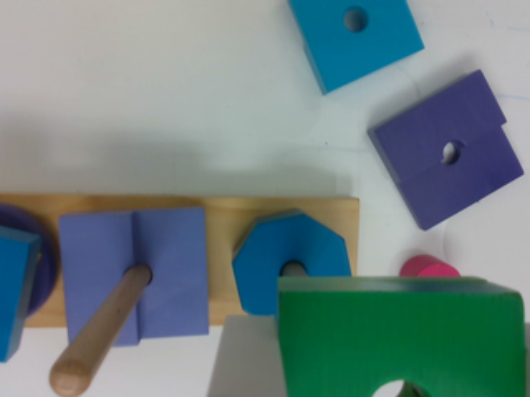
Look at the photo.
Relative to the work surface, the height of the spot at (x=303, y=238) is 4.9 cm.
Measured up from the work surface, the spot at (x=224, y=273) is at 2.1 cm.
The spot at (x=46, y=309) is 2.5 cm above the work surface.
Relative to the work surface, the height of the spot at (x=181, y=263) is 5.2 cm.
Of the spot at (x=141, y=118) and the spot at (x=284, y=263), the spot at (x=284, y=263) is higher.
